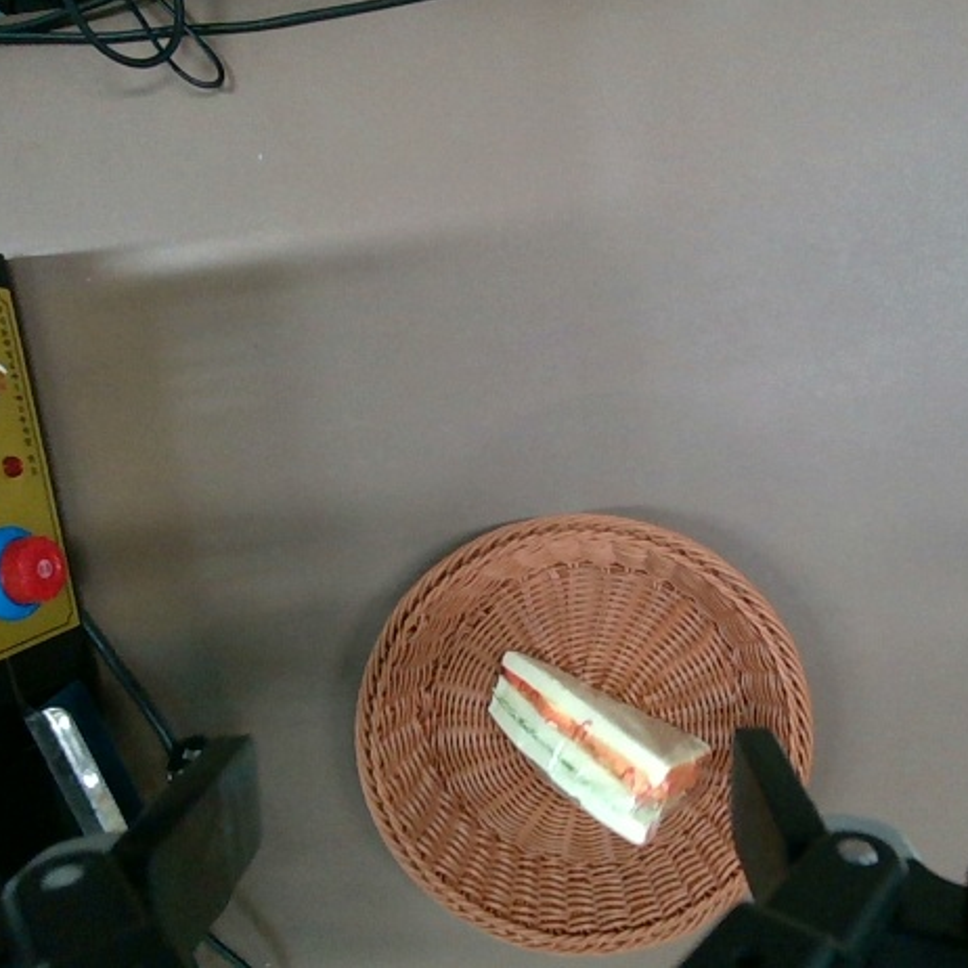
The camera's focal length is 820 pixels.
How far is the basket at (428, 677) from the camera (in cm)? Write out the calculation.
Actual size ≈ 28.8 cm
Opposite edges: (472, 922), (688, 539)
Size in pixels = sqrt((688 - 472)^2 + (922 - 539)^2) = 440 px
Depth = focal length * actual size / size in pixels = 820 * 28.8 / 440 = 53.7 cm
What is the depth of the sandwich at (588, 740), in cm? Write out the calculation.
Actual size ≈ 6.0 cm
Opposite edges: (563, 792), (610, 699)
Size in pixels = sqrt((610 - 563)^2 + (792 - 699)^2) = 104 px
Depth = focal length * actual size / size in pixels = 820 * 6.0 / 104 = 47.3 cm
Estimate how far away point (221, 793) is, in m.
0.130
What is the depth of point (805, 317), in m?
0.537
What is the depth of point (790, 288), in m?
0.535
